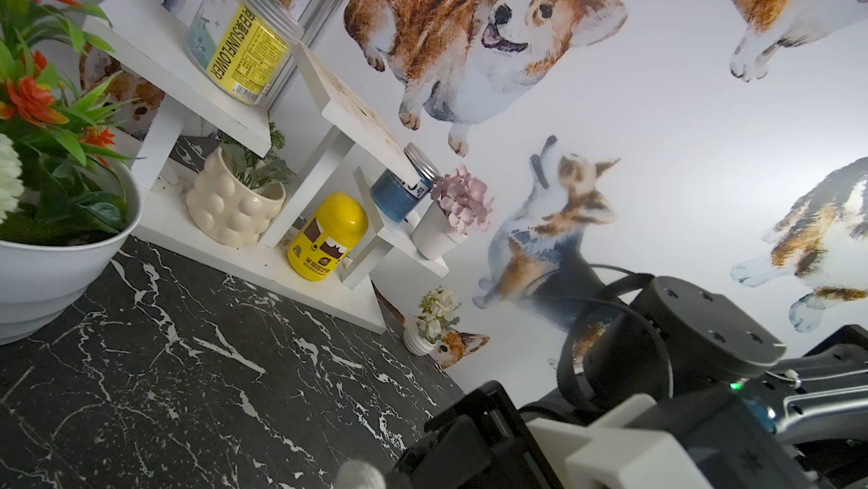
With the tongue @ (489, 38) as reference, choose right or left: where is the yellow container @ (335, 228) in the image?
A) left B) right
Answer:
A
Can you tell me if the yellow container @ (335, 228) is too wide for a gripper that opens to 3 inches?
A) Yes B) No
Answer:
B
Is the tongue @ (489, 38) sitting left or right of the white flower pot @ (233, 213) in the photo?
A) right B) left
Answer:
A
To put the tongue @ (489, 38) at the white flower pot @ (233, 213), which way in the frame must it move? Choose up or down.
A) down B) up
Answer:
A
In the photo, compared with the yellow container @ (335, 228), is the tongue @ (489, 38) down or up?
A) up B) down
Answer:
A
